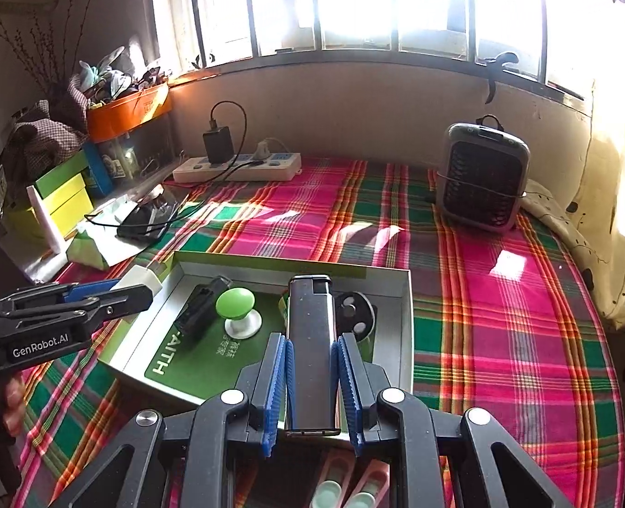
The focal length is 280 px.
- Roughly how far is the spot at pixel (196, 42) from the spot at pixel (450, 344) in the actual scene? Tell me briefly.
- 774 mm or so.
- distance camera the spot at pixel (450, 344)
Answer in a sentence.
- I'd estimate 215 mm.
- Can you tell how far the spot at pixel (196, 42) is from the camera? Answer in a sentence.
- I'd estimate 508 mm.
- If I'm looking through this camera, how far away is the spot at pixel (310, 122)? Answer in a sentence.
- I'd say 528 mm.
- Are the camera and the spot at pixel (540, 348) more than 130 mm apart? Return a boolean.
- true
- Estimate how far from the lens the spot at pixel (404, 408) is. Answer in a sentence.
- Its depth is about 69 mm.
